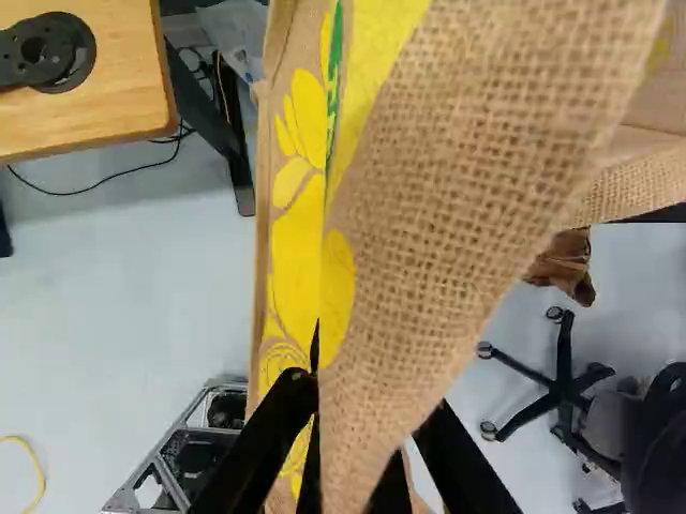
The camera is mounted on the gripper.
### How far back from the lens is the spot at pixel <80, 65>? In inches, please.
approximately 10.3 in

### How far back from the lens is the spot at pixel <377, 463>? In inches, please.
approximately 3.4 in

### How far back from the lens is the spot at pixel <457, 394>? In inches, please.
approximately 45.0 in

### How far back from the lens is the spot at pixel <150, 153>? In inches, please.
approximately 36.0 in

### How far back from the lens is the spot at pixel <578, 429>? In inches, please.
approximately 44.8 in

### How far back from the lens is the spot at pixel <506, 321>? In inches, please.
approximately 45.4 in

